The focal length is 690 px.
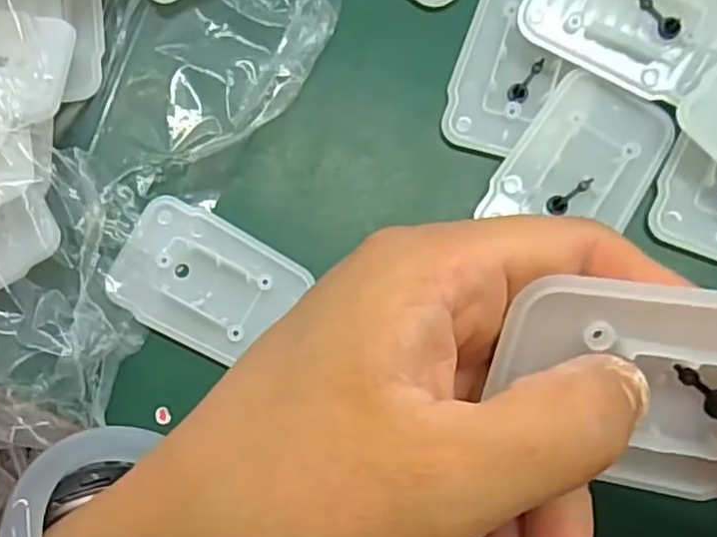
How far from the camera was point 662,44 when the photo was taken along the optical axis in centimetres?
25.5

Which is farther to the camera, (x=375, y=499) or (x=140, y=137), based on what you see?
(x=140, y=137)

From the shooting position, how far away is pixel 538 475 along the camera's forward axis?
11.7cm

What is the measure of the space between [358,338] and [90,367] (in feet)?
0.431

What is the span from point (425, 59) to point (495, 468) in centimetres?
18.2

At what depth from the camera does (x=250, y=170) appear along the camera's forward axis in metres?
0.251

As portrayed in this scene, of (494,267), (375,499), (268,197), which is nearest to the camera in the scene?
(375,499)

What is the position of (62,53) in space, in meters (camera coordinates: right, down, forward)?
(-0.104, -0.075, 0.239)

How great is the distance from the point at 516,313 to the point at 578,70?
0.460ft

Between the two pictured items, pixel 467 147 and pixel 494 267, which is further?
pixel 467 147

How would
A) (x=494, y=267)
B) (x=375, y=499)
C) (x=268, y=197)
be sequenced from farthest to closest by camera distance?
(x=268, y=197)
(x=494, y=267)
(x=375, y=499)

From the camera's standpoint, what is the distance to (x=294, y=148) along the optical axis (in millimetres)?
255

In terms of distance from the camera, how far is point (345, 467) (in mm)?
113

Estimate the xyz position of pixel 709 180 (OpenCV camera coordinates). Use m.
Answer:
(0.111, -0.027, 0.250)

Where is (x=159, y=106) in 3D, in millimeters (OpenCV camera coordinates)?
(-75, -59, 257)

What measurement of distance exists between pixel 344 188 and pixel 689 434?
5.56 inches

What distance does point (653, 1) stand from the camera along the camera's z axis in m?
0.257

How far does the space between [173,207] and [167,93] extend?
4.5 centimetres

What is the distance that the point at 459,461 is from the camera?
0.369ft

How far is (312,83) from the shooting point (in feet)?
0.853

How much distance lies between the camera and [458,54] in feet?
0.863

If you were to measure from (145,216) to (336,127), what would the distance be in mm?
75

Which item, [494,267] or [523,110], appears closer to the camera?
[494,267]
